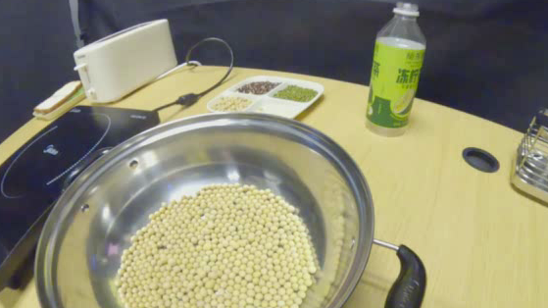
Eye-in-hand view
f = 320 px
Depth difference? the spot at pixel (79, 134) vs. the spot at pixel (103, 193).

5.7 inches

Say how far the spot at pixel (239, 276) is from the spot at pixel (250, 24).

27.4 inches

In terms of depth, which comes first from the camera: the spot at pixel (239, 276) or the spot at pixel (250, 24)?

the spot at pixel (239, 276)

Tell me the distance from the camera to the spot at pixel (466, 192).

12.5 inches

